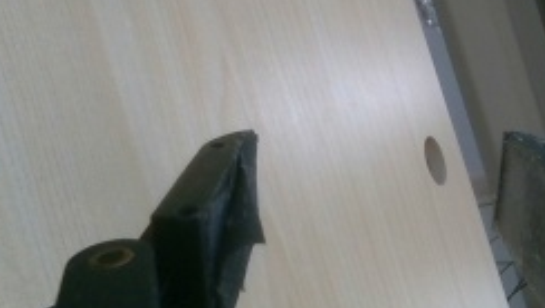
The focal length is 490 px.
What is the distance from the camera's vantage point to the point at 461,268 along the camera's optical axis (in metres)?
0.47

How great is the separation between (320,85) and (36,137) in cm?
20.2

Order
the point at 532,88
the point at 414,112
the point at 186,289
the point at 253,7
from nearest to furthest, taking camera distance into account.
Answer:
the point at 186,289 < the point at 253,7 < the point at 414,112 < the point at 532,88

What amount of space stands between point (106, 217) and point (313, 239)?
0.14 metres

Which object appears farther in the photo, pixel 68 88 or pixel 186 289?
pixel 68 88

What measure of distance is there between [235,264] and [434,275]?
37.6cm

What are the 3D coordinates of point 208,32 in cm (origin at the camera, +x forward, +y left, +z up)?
(26.4, 3.3, 6.6)

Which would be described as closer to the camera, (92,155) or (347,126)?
(92,155)

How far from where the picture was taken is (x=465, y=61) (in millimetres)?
1948

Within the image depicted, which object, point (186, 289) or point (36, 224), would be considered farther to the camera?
point (36, 224)

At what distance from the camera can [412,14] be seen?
52.6 centimetres

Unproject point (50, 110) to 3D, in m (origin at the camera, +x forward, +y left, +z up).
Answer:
(0.189, 0.081, 0.016)

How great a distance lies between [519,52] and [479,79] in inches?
7.52

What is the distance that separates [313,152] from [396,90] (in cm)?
16.5

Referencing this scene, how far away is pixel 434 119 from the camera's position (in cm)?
50.6

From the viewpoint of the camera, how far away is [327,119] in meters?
0.34

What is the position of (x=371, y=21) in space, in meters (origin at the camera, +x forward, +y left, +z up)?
(0.437, -0.092, 0.123)

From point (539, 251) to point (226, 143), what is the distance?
60 millimetres

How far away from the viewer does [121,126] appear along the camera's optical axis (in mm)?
211

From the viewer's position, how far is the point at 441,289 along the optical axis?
0.42 metres

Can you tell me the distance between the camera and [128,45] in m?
0.22

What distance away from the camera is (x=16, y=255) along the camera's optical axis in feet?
0.56

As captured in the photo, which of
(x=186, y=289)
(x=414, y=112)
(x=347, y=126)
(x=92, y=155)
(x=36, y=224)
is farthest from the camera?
(x=414, y=112)
